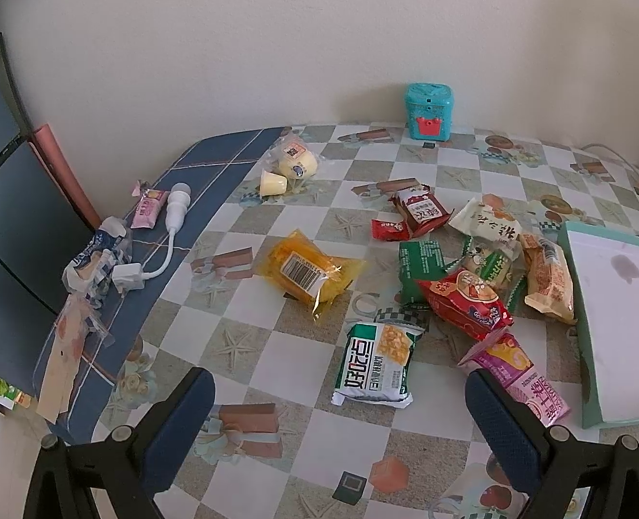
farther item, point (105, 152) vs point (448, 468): Point (105, 152)
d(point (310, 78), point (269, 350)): 515 millimetres
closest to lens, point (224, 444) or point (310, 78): Point (224, 444)
